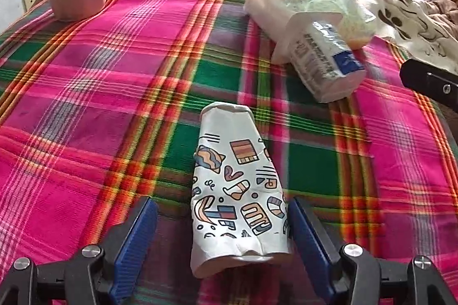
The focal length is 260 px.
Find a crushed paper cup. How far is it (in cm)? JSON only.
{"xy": [237, 195], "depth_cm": 10.7}
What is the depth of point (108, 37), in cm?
22.1
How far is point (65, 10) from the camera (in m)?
0.23
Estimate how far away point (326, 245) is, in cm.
7.8
